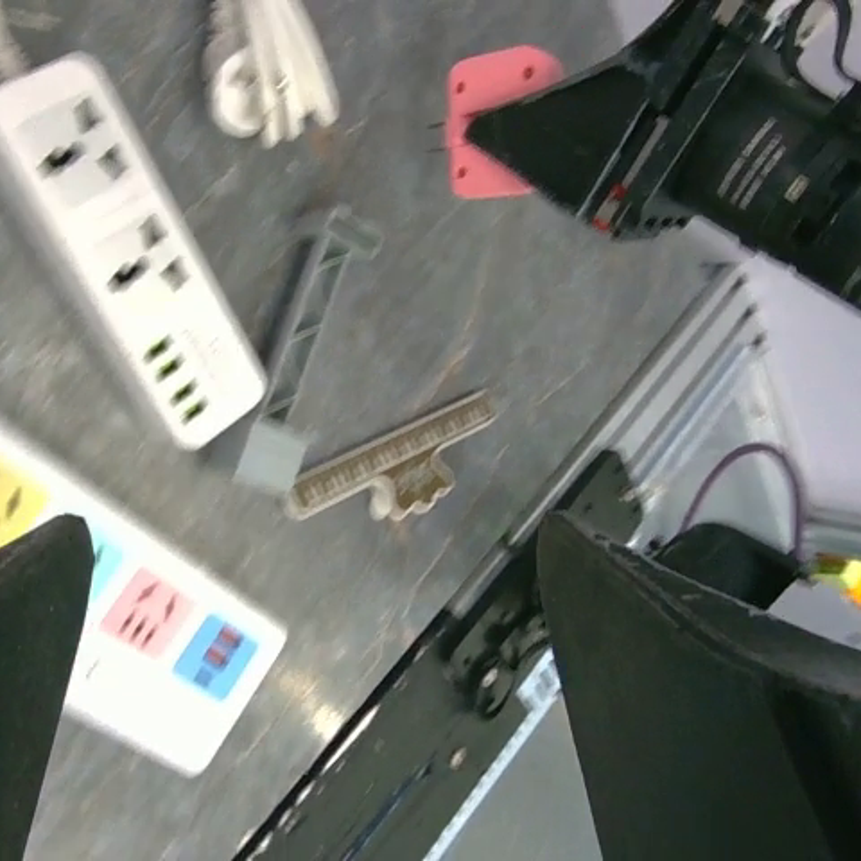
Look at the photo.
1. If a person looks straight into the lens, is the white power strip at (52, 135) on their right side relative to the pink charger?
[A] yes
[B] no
[A] yes
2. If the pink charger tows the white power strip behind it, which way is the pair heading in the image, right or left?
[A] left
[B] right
[B] right
